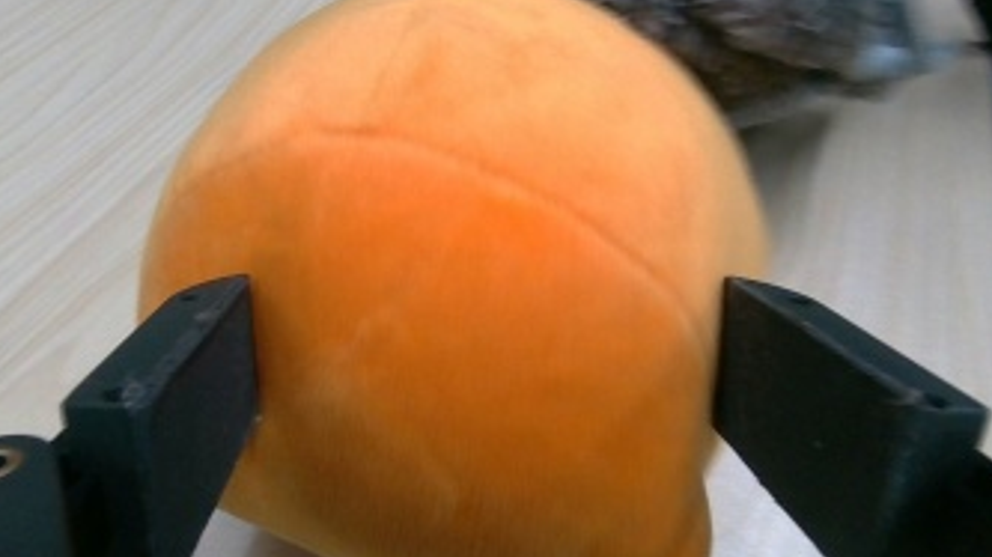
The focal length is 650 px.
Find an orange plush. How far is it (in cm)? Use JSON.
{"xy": [463, 180], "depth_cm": 8.5}
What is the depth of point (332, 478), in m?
0.095
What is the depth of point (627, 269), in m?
0.086
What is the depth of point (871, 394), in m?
0.068
